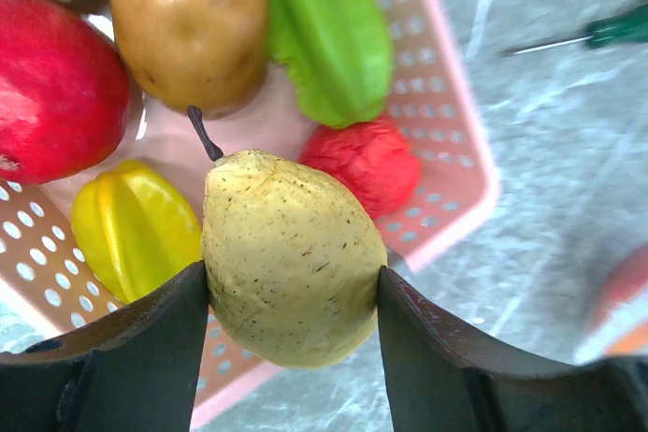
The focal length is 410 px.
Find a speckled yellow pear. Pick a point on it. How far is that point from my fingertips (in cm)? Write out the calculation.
Where the fingertips would meet: at (296, 274), depth ≈ 14.9 cm
Speckled yellow pear: at (292, 224), depth ≈ 12.4 cm
Ahead = object depth - fingertip depth = 12.4 - 14.9 = -2.5 cm
Right of the fingertips ≈ 0.0 cm
Down from the fingertips ≈ -1.8 cm
Straight-line distance = √(ahead² + right² + down²) = √((-2.5)² + 0.0² + (-1.8)²) = 3.1 cm
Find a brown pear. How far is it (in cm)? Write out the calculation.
Location: (189, 51)
Edges: (123, 59), (267, 59)
Span in the image = 267 - 123 = 144 px
True span ≈ 6.2 cm
Depth = focal length × true span / span in the image = 410 × 6.2 / 144 = 17.7 cm
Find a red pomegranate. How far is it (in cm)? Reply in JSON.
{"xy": [16, 89], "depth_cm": 14.1}
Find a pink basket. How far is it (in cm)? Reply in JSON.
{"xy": [469, 201], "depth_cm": 21.3}
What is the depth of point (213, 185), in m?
0.13
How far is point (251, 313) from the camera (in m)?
0.13
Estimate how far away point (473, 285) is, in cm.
33.9
